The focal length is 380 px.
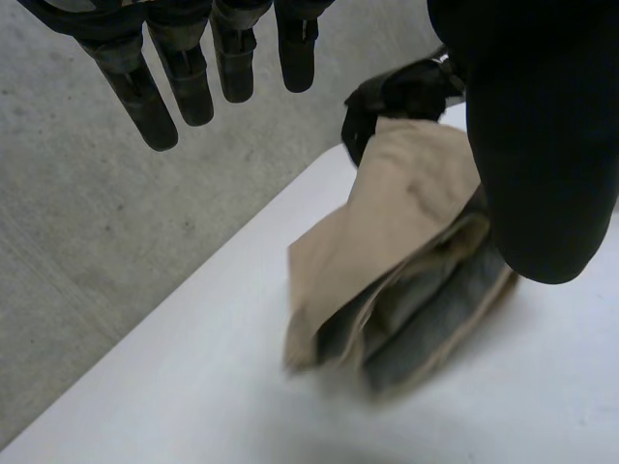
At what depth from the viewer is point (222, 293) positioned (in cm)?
55.0

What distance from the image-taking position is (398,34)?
4.115ft

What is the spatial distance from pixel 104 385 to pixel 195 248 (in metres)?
0.279

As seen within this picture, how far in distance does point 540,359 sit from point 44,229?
0.622 metres

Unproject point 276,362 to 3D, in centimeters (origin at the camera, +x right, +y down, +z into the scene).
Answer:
(-3.2, 12.1, 35.8)

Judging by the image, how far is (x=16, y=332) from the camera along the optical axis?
518mm

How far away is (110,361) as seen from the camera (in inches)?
22.08

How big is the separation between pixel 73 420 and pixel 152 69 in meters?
0.563

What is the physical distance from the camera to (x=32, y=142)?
543 millimetres

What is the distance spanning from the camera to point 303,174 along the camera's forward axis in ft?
2.904

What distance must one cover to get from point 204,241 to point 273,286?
287 mm

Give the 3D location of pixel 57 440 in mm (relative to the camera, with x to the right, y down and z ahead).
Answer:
(-299, 243, 445)

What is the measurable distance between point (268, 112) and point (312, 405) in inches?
27.50

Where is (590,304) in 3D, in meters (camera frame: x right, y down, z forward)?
(0.184, 0.045, 0.248)

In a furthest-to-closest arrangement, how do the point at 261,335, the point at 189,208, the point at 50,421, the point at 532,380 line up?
the point at 189,208, the point at 50,421, the point at 261,335, the point at 532,380

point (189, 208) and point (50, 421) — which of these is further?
point (189, 208)

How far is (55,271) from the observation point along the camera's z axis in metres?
0.554

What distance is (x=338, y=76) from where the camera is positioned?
1.028 metres

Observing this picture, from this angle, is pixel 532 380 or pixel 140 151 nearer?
pixel 532 380

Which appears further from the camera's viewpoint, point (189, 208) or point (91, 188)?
point (189, 208)

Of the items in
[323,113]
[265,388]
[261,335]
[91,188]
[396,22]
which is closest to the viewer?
[265,388]

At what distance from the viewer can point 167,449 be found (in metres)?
0.332

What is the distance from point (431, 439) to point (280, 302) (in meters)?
0.249
